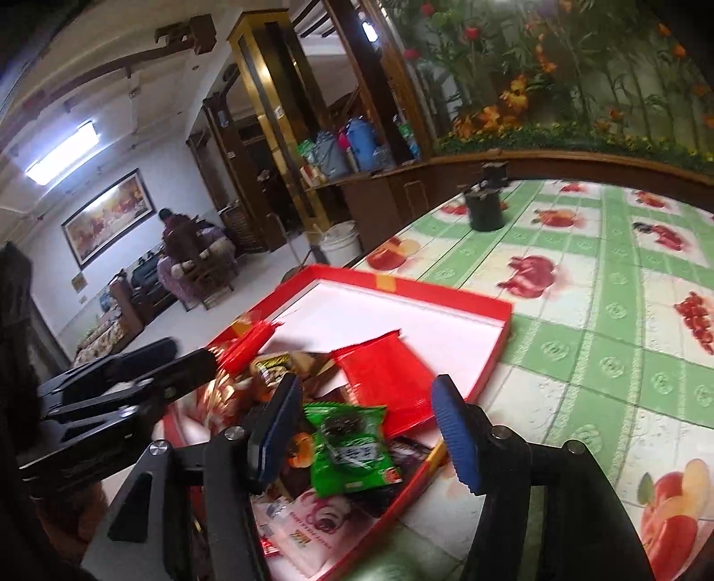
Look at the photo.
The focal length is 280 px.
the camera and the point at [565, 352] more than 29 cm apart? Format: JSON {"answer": false}
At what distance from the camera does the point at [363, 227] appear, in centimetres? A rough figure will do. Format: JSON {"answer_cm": 179}
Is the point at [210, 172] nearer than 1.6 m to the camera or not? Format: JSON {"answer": false}
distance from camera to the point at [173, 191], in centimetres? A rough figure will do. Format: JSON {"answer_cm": 361}
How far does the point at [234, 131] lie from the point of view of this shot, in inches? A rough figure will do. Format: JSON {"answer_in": 113}
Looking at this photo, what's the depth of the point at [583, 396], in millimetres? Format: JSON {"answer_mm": 135}
